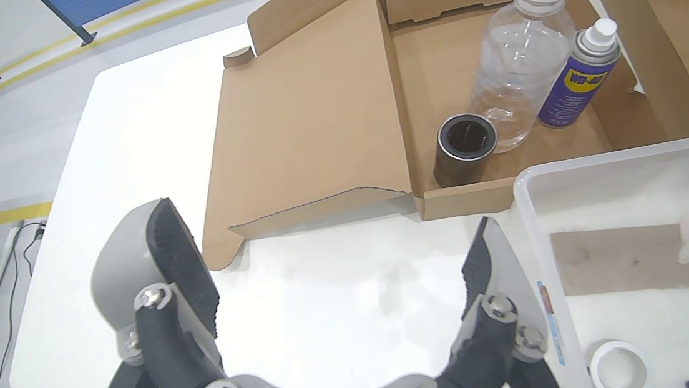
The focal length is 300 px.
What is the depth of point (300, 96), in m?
0.387
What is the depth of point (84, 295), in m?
0.411
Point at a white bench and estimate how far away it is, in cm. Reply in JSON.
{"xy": [310, 298], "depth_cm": 32.4}
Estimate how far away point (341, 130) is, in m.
0.332
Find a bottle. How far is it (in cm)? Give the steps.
Pixel: (518, 72)
Endpoints: (484, 32), (560, 73)
Apparent size = √((560 − 484)² + (73 − 32)²) = 86 px
True size ≈ 6.5 cm
Depth = focal length × true size / apparent size = 300 × 6.5 / 86 = 22.7 cm
